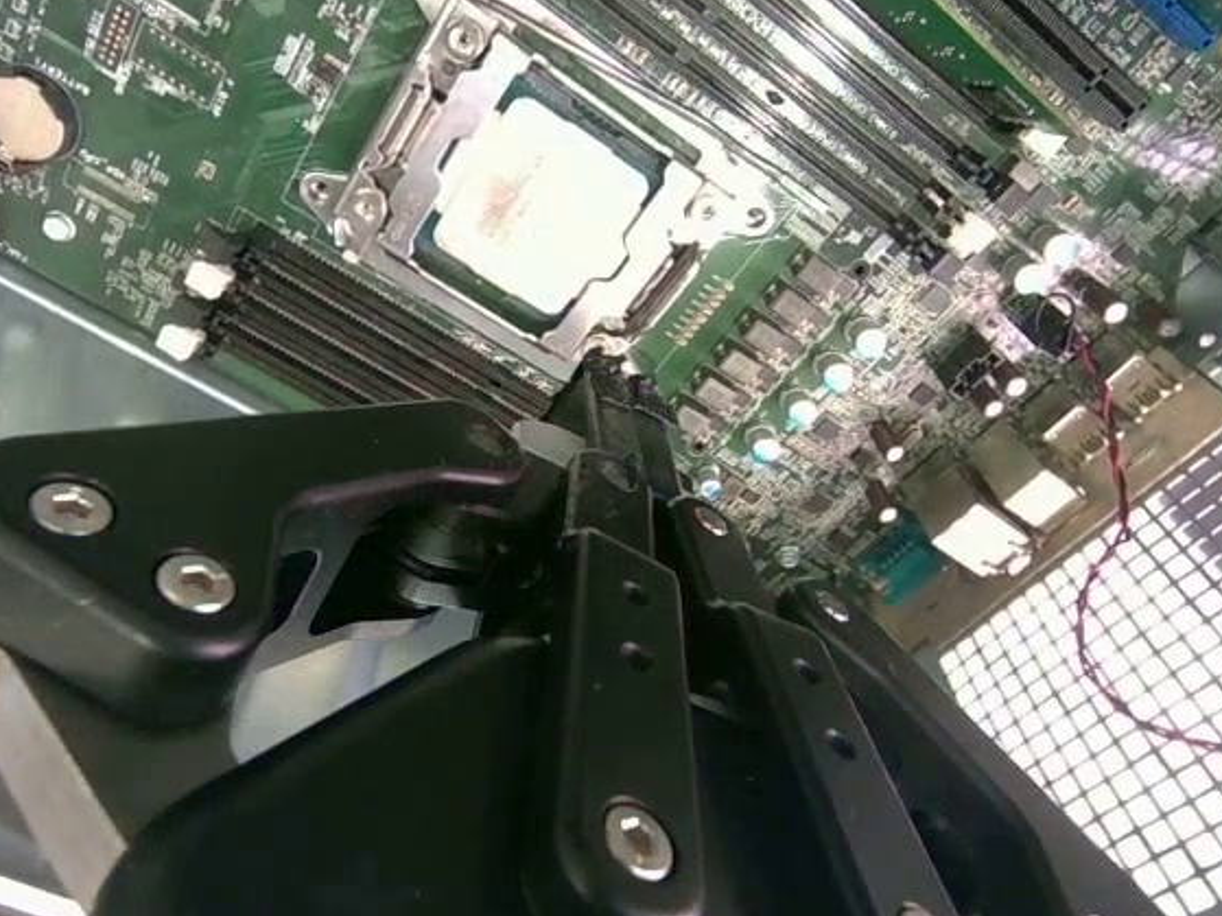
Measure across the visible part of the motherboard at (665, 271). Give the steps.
Actual size ≈ 30.2 cm
Endpoints: (33, 271), (1185, 271)
Size in pixels = 1185 − 33 = 1152 px
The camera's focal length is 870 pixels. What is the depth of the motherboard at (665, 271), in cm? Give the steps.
Depth = focal length × actual size / size in pixels = 870 × 30.2 / 1152 = 22.8 cm
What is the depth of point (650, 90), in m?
0.20
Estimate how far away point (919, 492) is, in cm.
25.2
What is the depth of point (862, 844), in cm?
7.0
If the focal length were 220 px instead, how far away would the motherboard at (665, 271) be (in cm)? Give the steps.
Depth = focal length × actual size / size in pixels = 220 × 30.2 / 1152 = 5.8 cm
